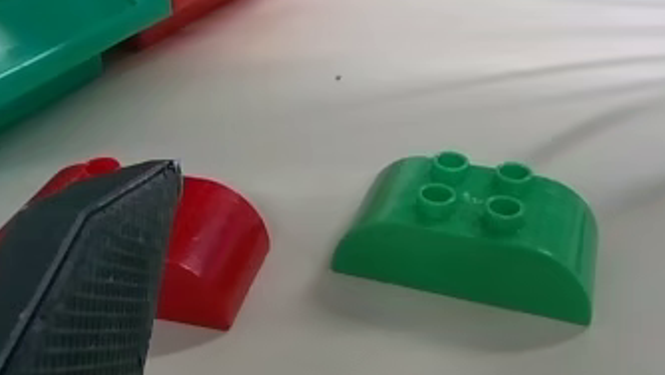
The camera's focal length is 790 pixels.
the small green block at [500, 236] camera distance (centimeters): 17.8
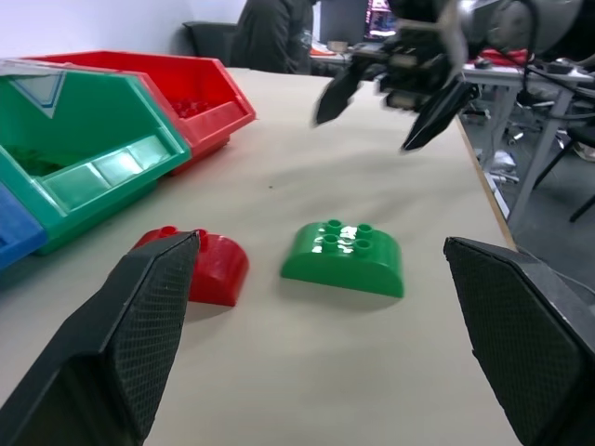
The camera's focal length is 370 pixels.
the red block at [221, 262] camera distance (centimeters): 17.5
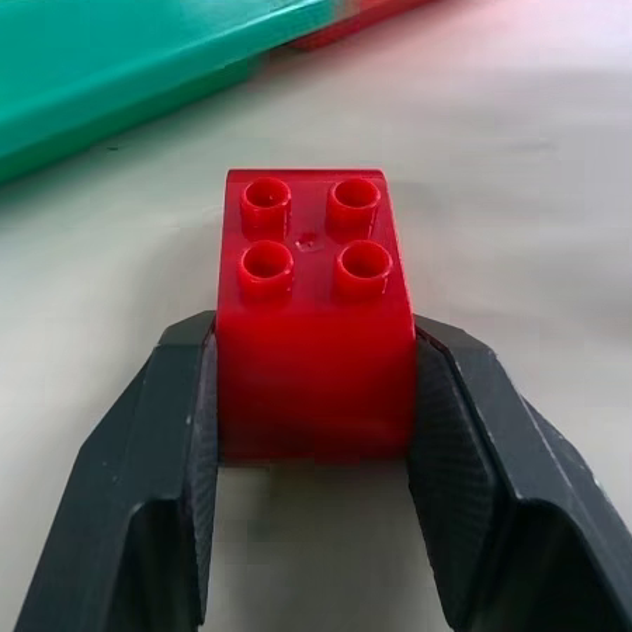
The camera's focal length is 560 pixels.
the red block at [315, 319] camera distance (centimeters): 8.7
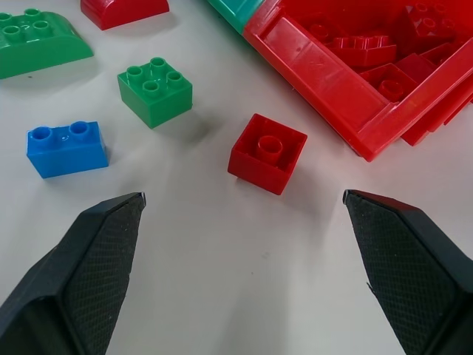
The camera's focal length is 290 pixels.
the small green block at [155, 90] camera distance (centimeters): 16.5
